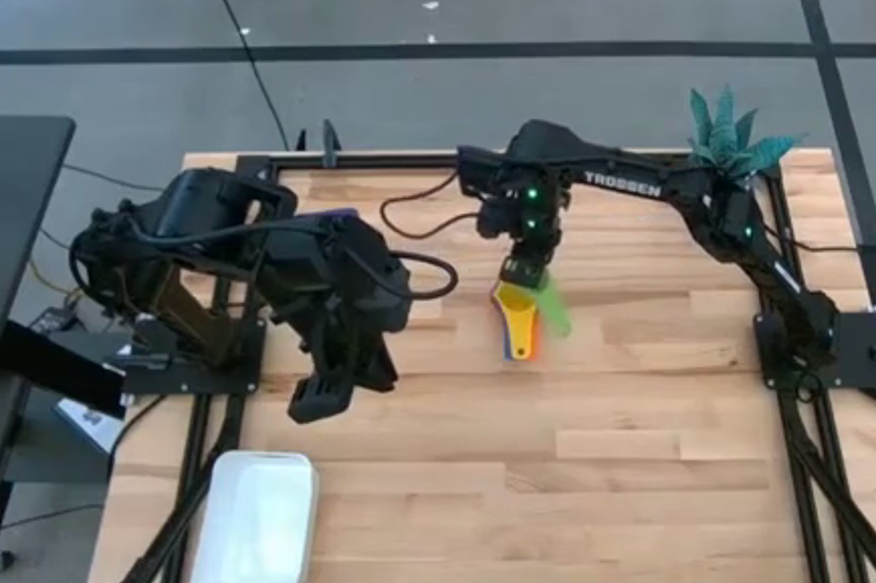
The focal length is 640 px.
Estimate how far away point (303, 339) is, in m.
0.58
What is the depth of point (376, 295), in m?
0.55
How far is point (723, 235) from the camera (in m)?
0.75
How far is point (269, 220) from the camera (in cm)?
49.6
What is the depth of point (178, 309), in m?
0.77
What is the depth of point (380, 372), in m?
0.61
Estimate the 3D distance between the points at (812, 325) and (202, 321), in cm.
82.5
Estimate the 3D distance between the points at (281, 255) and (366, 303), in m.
0.09
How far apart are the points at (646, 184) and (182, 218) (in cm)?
48.8
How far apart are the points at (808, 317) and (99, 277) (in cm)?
85.7
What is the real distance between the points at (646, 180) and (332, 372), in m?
0.41
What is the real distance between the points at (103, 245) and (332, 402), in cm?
25.0
